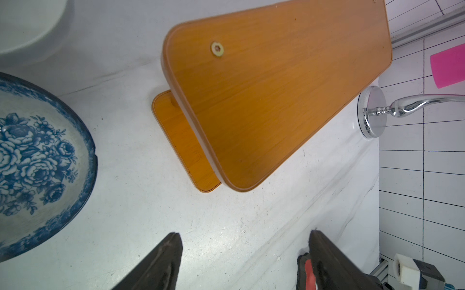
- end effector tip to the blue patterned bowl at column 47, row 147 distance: 7 in
